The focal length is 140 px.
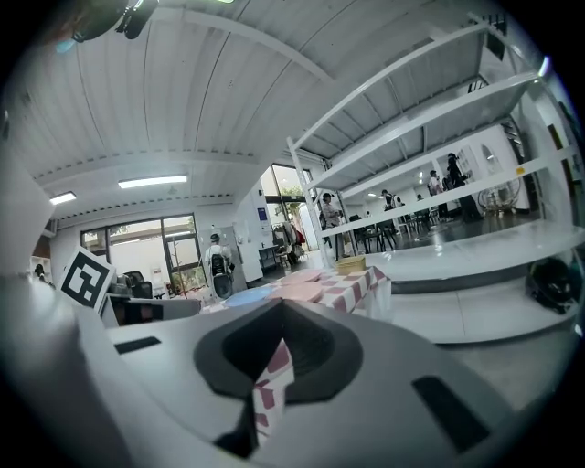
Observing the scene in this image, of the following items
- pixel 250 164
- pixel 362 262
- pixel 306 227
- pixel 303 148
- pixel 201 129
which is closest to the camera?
pixel 362 262

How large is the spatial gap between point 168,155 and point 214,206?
228.3 cm

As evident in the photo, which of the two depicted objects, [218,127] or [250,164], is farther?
[250,164]

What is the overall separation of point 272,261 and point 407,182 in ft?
22.436

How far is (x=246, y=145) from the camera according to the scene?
220.2 cm

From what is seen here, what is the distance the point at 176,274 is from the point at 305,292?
3925 mm

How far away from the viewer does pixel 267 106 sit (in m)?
1.483

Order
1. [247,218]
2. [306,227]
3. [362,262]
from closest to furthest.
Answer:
1. [362,262]
2. [247,218]
3. [306,227]

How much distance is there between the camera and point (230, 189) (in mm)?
3700

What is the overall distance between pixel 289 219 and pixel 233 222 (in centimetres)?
265.5

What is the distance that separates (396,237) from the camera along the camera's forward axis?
3502 millimetres

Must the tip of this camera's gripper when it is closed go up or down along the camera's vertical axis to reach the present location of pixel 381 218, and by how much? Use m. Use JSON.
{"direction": "up", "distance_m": 0.145}

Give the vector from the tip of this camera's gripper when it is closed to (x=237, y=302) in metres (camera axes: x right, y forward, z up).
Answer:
(-0.245, 0.562, -0.311)

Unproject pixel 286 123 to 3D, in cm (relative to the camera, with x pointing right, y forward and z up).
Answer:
(2.9, 182.2, 171.5)

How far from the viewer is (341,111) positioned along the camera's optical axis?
0.822 metres

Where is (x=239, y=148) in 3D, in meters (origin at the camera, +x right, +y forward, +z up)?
(-0.813, 2.217, 1.550)

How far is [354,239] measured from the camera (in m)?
1.449

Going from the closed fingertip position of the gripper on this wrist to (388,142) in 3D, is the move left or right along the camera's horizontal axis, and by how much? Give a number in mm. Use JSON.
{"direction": "right", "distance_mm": 594}

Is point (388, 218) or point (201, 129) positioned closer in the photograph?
point (388, 218)

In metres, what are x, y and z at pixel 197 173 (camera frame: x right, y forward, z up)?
(-1.824, 2.493, 1.273)

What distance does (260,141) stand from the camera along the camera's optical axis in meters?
2.175

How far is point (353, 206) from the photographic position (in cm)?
708.9

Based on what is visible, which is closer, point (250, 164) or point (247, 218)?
point (250, 164)

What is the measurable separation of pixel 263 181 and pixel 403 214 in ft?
18.041

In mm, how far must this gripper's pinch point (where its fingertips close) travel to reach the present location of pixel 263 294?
669

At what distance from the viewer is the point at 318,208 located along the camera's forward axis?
7064mm

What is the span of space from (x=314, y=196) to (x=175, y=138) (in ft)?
22.181
